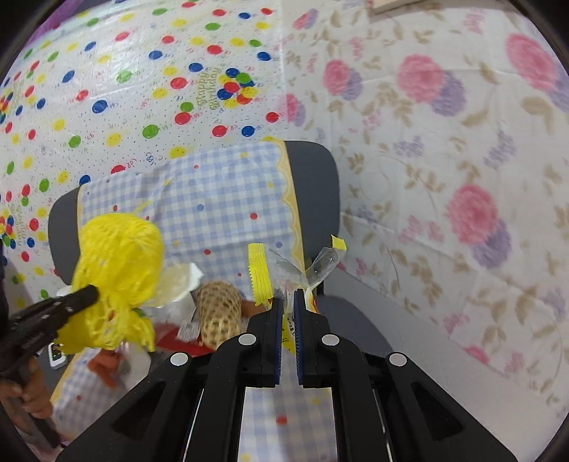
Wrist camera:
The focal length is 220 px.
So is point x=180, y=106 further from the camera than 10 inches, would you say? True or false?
True
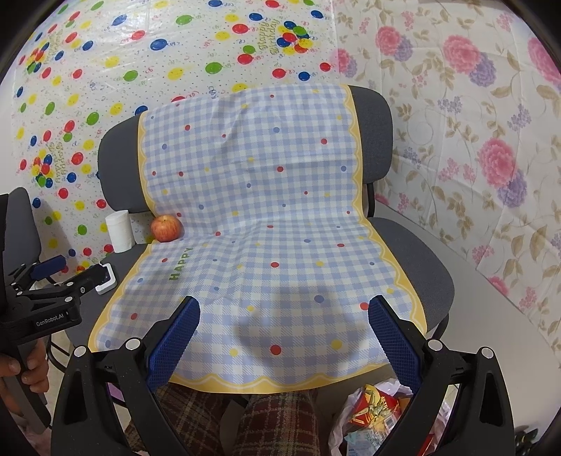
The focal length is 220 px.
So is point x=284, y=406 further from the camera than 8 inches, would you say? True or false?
True
